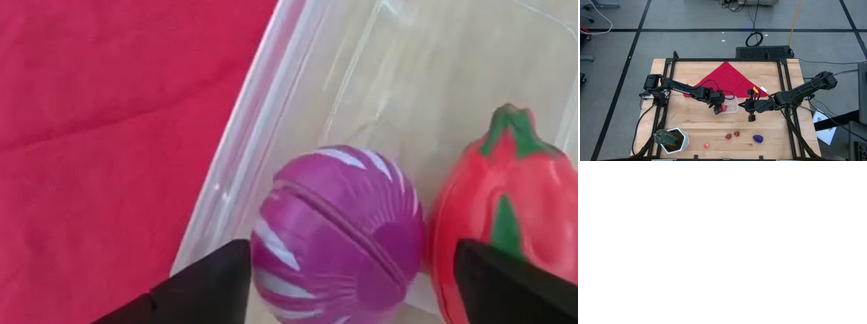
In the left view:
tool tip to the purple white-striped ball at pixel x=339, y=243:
0.010m
